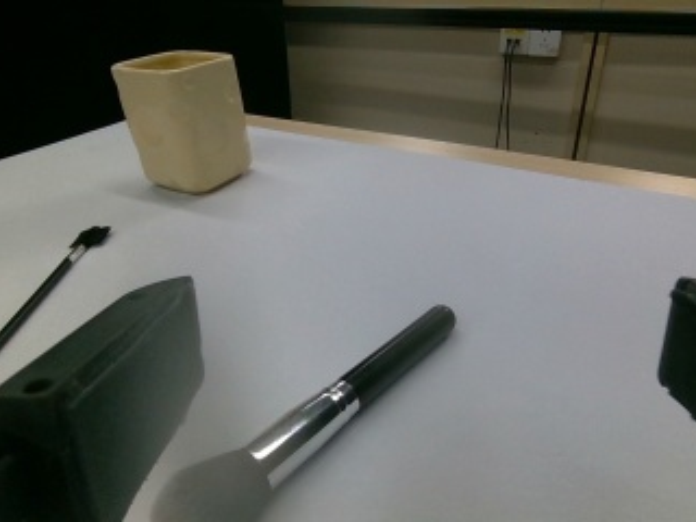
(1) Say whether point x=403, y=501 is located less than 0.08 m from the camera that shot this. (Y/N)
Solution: N.
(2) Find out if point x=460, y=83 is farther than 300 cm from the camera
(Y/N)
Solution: N.
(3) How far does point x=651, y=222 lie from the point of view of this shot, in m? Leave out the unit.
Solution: 0.337
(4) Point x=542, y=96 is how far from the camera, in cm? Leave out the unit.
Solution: 136.8
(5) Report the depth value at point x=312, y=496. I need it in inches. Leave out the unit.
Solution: 7.3
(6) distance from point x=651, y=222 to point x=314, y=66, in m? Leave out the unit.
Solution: 1.551
